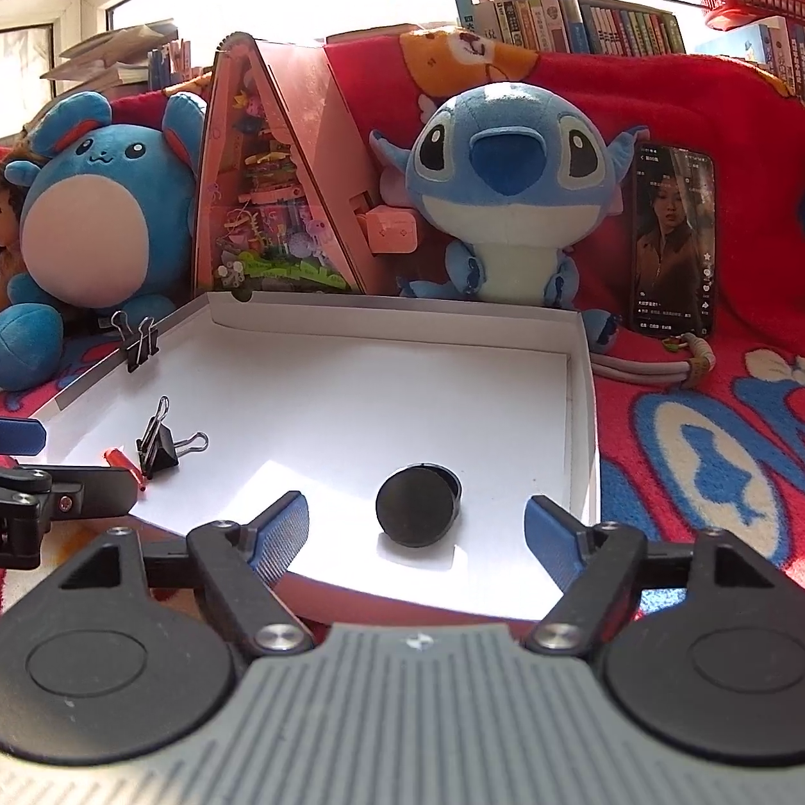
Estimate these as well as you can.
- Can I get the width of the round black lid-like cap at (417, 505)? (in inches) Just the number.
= 1.4
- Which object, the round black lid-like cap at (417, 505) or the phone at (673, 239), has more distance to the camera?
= phone
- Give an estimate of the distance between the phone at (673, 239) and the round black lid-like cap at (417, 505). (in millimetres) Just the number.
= 301
